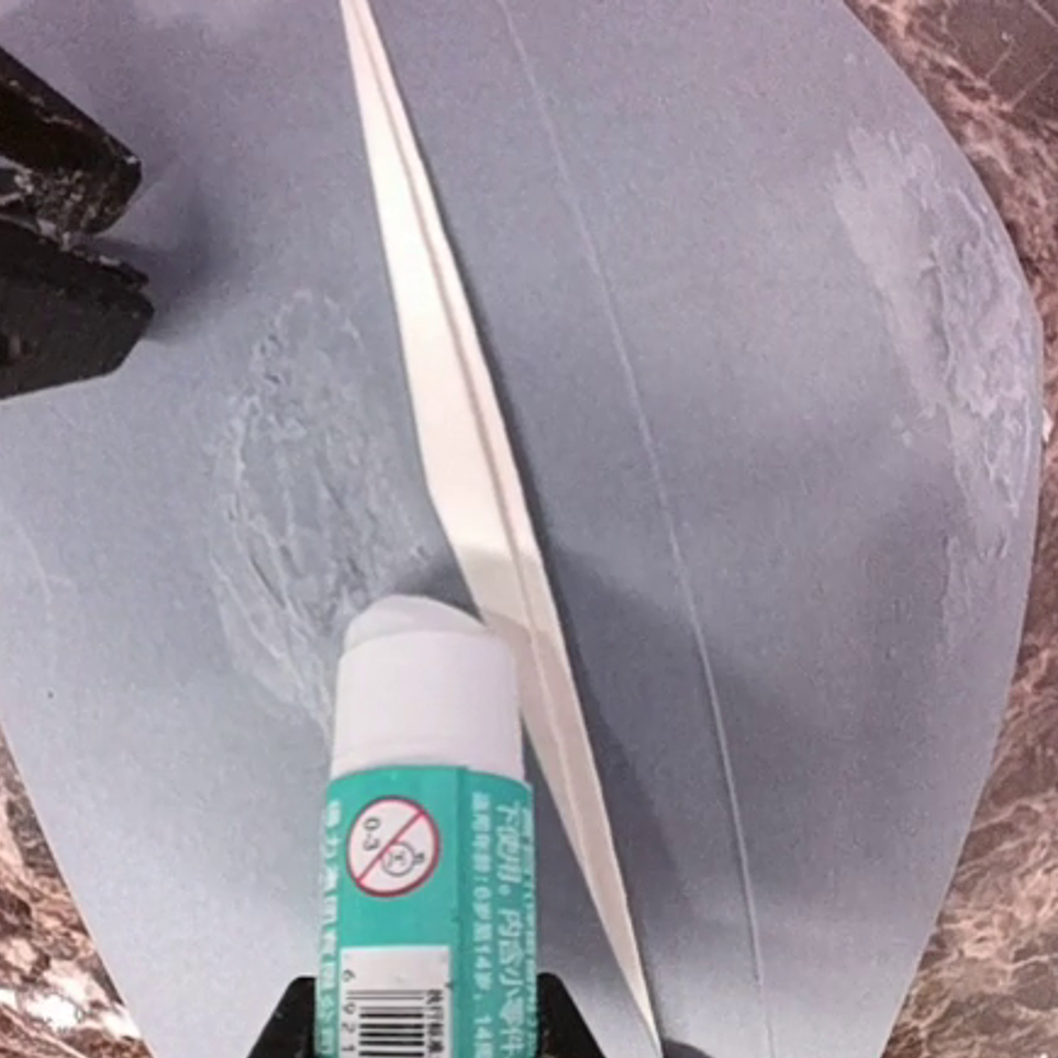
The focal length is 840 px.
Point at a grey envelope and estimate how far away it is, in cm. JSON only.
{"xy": [761, 330], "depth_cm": 9.5}
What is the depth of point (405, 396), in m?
0.104
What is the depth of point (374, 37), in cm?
9.5
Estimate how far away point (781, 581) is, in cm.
10.0
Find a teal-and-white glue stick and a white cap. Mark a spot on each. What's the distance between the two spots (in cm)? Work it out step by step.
Teal-and-white glue stick: at (425, 1037), depth ≈ 6.8 cm
White cap: at (425, 683), depth ≈ 8.6 cm
Gap in the image plane ≈ 3.1 cm
Depth gap = 8.6 − 6.8 = 1.8 cm
Total distance = √(gap in the image plane² + depth gap²) = √(3.1² + 1.8²) = 3.6 cm
